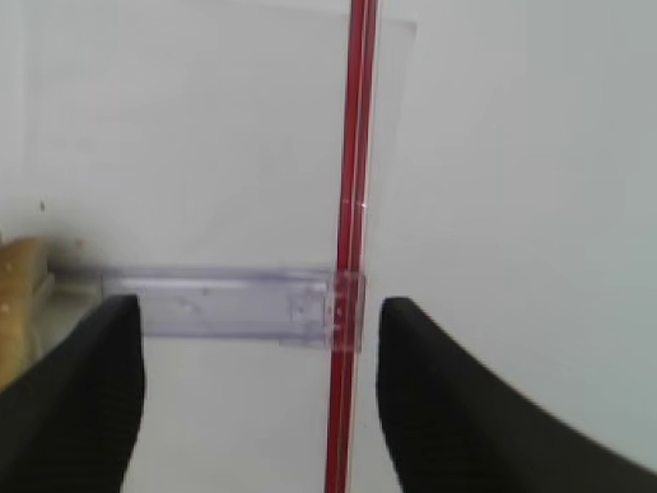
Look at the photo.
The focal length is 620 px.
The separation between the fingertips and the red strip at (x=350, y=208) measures 0.15 m.
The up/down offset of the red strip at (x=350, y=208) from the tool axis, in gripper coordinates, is 0.04 m down.
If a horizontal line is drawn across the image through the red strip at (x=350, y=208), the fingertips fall below it.
